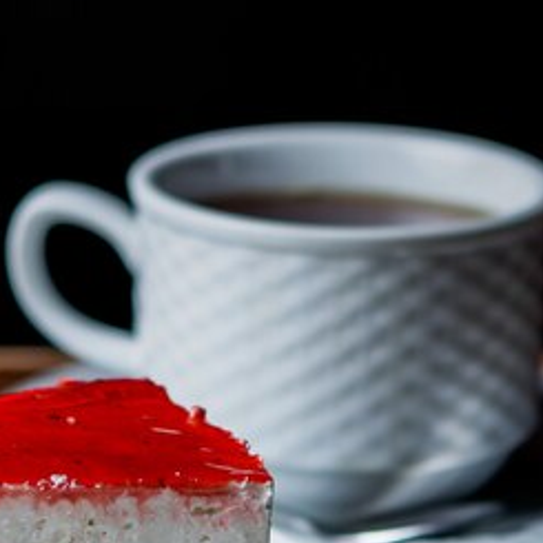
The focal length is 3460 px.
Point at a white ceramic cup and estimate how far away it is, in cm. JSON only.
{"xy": [322, 304], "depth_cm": 69.6}
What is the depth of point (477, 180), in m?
0.742
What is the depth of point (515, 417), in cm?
71.3
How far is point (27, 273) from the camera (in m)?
0.770
